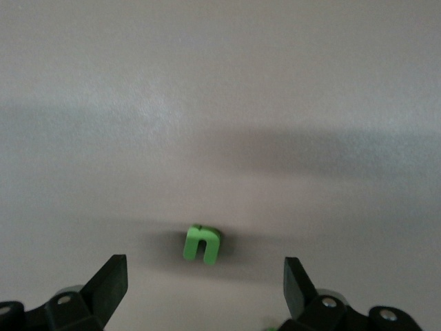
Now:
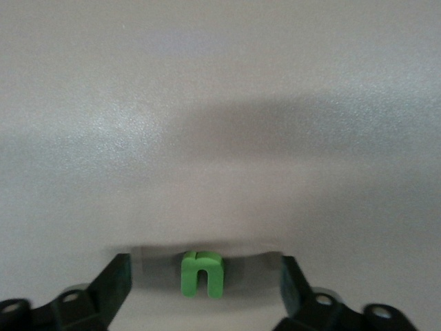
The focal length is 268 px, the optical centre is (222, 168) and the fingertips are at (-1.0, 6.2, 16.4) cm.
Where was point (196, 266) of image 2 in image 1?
[199, 236]
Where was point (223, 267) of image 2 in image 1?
[220, 240]
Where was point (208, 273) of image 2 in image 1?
[207, 243]
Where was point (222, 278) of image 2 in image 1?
[218, 249]
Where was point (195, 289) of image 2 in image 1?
[195, 254]
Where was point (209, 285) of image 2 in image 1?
[206, 253]
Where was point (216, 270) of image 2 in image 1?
[213, 242]
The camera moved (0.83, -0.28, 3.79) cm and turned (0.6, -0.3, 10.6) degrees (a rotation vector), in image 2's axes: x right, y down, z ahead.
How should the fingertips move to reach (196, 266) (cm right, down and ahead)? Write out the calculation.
Match in image 1: (199, 236)
Lens distortion: small
With the camera's turn undone = (199, 236) rotated by (-0.6, 0.3, -10.6) degrees = (214, 242)
Parallax in y = 242 - 266 = -24 px
Pixels from centre = 242 - 168 = 74 px
Depth = (focal length * move down - pixels from centre * move ahead) / parallax = (268 * (-0.28) - 74 * 3.79) / (-24) = (-75.04 - 280.46) / (-24) = -355.5 / (-24) = 14.8 cm
Right of the camera = (x - centre x) * depth / focal length = (196 - 222) * 14.8 / 268 = -1.4 cm
Down from the camera = (y - centre y) * depth / focal length = (266 - 168) * 14.8 / 268 = 5.4 cm
Offset = (right, down, depth) - fingertips = (-1.4, 5.4, 14.8) - (-1.0, 6.2, 16.4) = (-0.4, -0.8, -1.6) cm
Between the fingers? yes
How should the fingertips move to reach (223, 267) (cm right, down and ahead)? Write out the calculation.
Match in image 1: (220, 240)
Lens distortion: small
With the camera's turn undone = (220, 240) rotated by (-0.6, 0.3, -10.6) degrees = (235, 242)
Parallax in y = 242 - 267 = -25 px
Pixels from centre = 242 - 168 = 74 px
Depth = (focal length * move down - pixels from centre * move ahead) / parallax = (268 * (-0.28) - 74 * 3.79) / (-25) = (-75.04 - 280.46) / (-25) = -355.5 / (-25) = 14.2 cm
Right of the camera = (x - centre x) * depth / focal length = (223 - 222) * 14.2 / 268 = 0.1 cm
Down from the camera = (y - centre y) * depth / focal length = (267 - 168) * 14.2 / 268 = 5.2 cm
Offset = (right, down, depth) - fingertips = (0.1, 5.2, 14.2) - (-1.0, 6.2, 16.4) = (1.1, -1.0, -2.2) cm
Between the fingers? maybe
